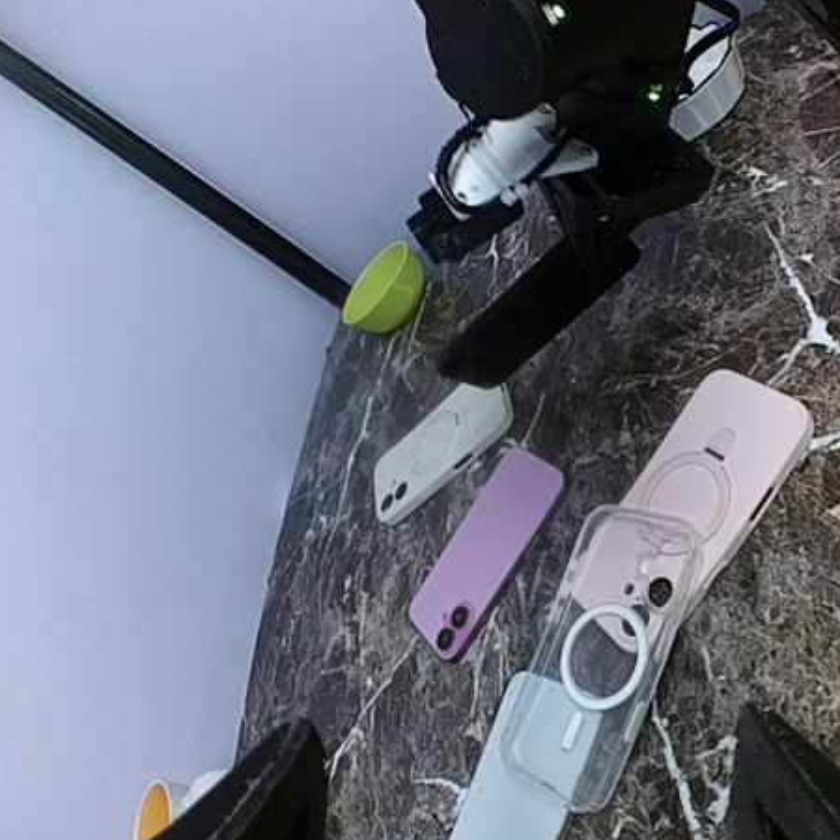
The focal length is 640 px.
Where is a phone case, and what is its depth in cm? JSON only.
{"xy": [475, 417], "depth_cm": 49.3}
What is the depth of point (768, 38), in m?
0.485
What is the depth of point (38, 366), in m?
0.563
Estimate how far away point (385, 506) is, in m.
0.525
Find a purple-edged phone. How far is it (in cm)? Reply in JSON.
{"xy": [495, 534], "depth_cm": 41.8}
